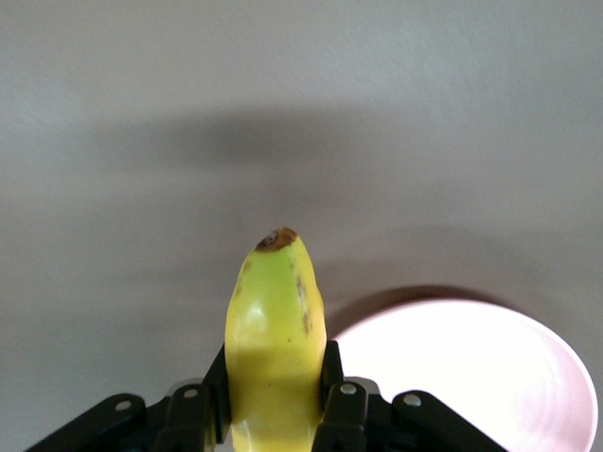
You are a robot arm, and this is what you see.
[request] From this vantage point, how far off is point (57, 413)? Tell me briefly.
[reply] Maybe 30.7 cm.
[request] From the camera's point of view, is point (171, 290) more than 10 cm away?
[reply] yep
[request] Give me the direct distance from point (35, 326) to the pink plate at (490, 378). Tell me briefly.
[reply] Roughly 34.3 cm.
